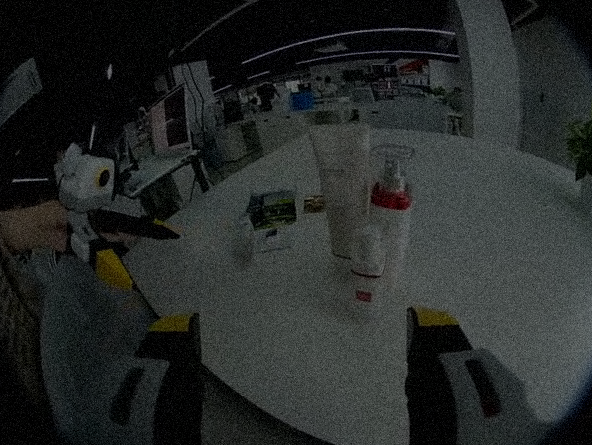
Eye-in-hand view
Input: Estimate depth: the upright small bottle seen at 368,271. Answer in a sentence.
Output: The upright small bottle seen at 368,271 has a depth from the camera of 16.0 centimetres.
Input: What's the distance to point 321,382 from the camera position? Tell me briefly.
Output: The scene depth at point 321,382 is 15.8 centimetres.
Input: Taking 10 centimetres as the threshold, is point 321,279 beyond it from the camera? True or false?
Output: True
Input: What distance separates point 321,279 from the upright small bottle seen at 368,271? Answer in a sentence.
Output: Taking depth into account, point 321,279 and the upright small bottle seen at 368,271 are 11.9 centimetres apart.
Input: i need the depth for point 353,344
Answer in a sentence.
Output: Seen from the camera, point 353,344 lies at a depth of 18.6 centimetres.
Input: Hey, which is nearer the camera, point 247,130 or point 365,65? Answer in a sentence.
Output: Point 247,130 and point 365,65 differ in depth, and the closer of them is point 247,130.
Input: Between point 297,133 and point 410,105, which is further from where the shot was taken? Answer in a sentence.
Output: Between point 410,105 and point 297,133, the greater distance from the camera belongs to point 297,133.
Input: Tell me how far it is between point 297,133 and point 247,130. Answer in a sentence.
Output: The segment joining point 297,133 and point 247,130 has a length of 125.4 centimetres.
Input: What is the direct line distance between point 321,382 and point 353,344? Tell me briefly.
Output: The Euclidean distance from point 321,382 to point 353,344 measures 5.3 centimetres.
